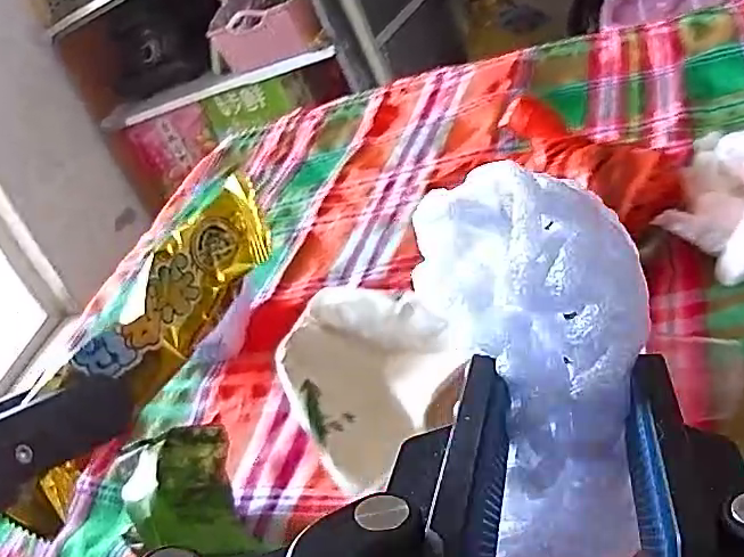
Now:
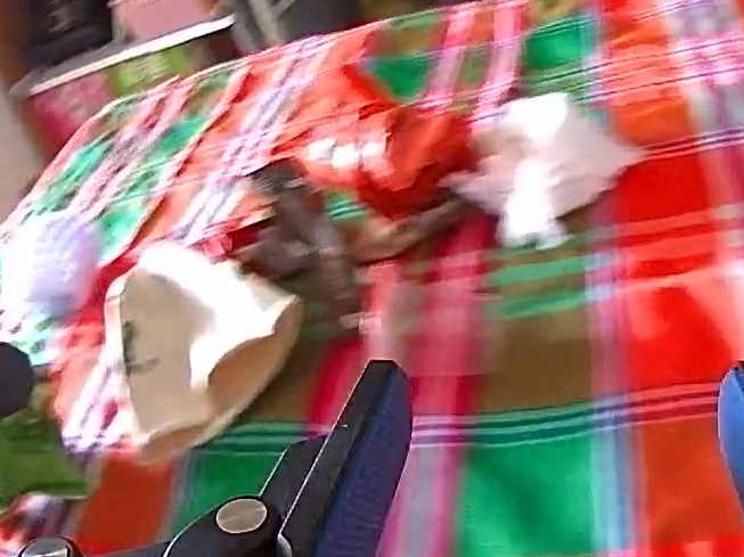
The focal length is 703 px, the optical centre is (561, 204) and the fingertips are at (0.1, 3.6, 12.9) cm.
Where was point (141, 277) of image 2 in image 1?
[312, 324]
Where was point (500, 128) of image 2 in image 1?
[713, 164]
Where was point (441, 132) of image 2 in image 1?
[651, 169]
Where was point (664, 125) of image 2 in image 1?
out of view
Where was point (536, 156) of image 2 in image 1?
out of view
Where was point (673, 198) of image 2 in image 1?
out of view
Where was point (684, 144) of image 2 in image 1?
out of view
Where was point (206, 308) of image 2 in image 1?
[394, 356]
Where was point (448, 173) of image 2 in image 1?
[661, 212]
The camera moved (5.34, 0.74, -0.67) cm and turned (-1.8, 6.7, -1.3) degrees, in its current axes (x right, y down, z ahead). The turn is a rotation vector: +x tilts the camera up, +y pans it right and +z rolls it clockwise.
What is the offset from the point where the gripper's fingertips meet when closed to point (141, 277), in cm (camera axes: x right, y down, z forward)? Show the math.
Same point in image 1: (312, 324)
Lens distortion: too large to triangulate
Estimated depth ≈ 26.7 cm
Right of the camera ≈ -18.4 cm
Down from the camera ≈ 3.2 cm
From the fingertips = (right, down, depth) - fingertips = (-18.4, 3.2, 26.7) - (0.1, 3.6, 12.9) = (-18.5, -0.4, 13.8) cm
Between the fingers? no
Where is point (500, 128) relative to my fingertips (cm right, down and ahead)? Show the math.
Same point in image 1: (713, 164)
Lens distortion: small
Without the rotation = (713, 164) rotated by (1.8, -6.7, 1.3) degrees = (630, 145)
Shift in x = 630 - 500 = 130 px
Pixels from centre = 630 - 561 = 69 px
Depth = (focal length * move right - pixels from centre * move ahead) / shift = (703 * 5.34 - 69 * (-0.67)) / 130 = (3754.02 - (-46.23)) / 130 = 3800.25 / 130 = 29.2 cm
Right of the camera = (x - centre x) * depth / focal length = (500 - 561) * 29.2 / 703 = -2.5 cm
Down from the camera = (y - centre y) * depth / focal length = (128 - 204) * 29.2 / 703 = -3.2 cm
From the fingertips = (right, down, depth) - fingertips = (-2.5, -3.2, 29.2) - (0.1, 3.6, 12.9) = (-2.6, -6.8, 16.3) cm
Between the fingers? no
